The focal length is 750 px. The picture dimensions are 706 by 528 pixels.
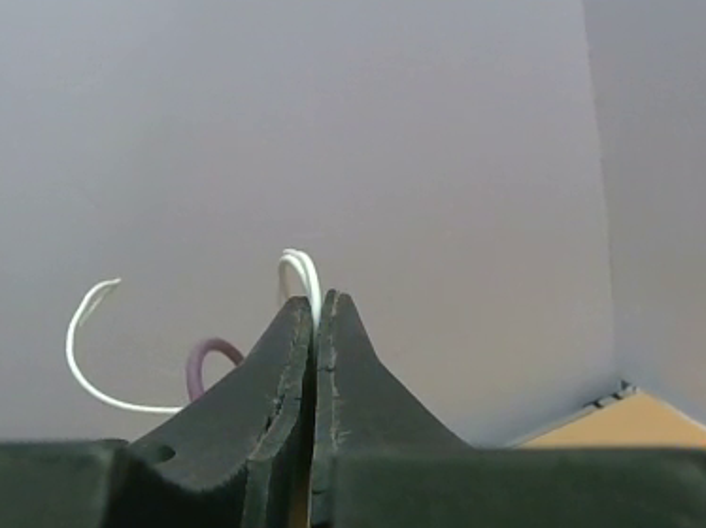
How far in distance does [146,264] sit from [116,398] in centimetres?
13.7

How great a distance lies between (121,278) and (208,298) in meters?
0.086

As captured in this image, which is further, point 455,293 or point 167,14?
point 455,293

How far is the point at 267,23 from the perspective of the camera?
0.685 meters

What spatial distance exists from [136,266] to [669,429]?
1.988 feet

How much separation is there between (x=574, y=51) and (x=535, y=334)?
332 millimetres

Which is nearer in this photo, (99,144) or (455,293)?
(99,144)

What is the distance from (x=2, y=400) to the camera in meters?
0.689

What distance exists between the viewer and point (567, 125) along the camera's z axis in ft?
2.758

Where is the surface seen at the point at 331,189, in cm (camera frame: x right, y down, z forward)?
(-2.2, -7.6, 75.4)

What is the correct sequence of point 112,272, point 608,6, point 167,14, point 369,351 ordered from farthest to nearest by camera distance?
point 608,6, point 112,272, point 167,14, point 369,351

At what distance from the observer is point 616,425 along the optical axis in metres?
0.874

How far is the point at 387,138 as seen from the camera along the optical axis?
76.2 cm

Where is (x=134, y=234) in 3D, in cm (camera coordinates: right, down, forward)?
(-20.4, -2.8, 69.4)

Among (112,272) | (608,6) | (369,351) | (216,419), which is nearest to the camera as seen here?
(216,419)

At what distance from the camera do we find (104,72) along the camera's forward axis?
644 mm

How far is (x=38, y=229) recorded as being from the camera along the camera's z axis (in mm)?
660

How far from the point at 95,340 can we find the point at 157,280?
8.1 centimetres

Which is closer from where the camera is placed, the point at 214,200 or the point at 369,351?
the point at 369,351

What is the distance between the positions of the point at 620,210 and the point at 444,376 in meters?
0.281

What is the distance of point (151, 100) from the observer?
0.665 meters

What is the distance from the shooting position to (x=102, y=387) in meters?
0.722

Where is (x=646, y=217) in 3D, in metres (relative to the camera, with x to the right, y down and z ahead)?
(0.326, -0.052, 0.829)
